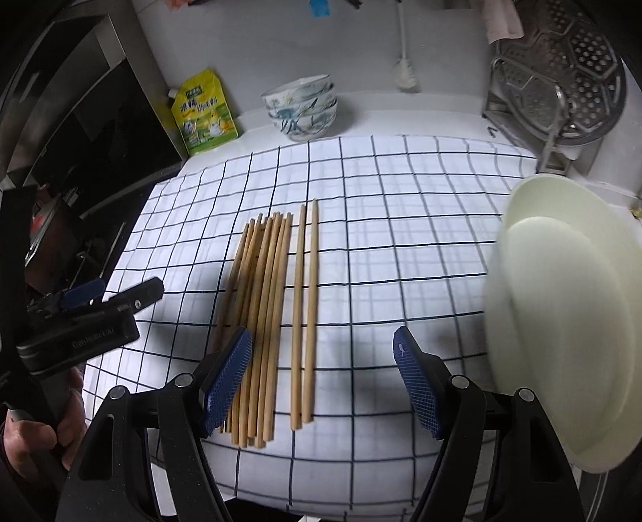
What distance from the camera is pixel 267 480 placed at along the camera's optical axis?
144mm

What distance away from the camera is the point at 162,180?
43.1cm

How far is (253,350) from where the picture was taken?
0.678ft

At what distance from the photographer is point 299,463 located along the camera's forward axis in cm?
15.1

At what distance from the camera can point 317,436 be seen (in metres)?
0.16

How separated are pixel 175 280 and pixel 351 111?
441 millimetres

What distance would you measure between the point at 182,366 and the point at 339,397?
0.523 feet

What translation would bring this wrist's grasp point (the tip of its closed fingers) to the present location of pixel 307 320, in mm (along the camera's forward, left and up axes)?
(88, 15, -5)

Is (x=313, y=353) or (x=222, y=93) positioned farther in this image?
(x=222, y=93)

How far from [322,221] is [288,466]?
0.808 ft

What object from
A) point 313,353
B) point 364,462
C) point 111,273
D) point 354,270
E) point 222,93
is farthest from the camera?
point 222,93

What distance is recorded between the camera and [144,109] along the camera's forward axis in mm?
304

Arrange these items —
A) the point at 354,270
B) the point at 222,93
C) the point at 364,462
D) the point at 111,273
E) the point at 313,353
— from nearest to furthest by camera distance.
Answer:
the point at 364,462, the point at 313,353, the point at 354,270, the point at 111,273, the point at 222,93

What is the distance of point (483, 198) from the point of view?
0.837 feet

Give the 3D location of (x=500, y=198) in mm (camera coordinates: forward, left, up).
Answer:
(251, -234, 99)

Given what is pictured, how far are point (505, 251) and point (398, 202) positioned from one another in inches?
6.36

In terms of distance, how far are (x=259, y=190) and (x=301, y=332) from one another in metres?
0.21

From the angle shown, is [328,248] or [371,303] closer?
[371,303]

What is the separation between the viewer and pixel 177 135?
401mm

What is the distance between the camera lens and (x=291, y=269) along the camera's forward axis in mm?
248

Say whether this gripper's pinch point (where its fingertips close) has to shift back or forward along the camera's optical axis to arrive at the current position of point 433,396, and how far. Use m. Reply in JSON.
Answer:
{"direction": "back", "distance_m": 0.060}

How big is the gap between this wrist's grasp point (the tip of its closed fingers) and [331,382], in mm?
77

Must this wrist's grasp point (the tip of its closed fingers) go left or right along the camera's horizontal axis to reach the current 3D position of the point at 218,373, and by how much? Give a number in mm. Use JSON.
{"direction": "left", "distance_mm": 40}

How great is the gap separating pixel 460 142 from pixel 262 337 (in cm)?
36.3

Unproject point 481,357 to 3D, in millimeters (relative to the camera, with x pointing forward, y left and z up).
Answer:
(171, -137, -72)

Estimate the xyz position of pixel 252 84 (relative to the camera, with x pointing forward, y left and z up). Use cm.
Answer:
(36.9, 13.9, 37.7)

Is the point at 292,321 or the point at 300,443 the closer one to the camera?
the point at 300,443
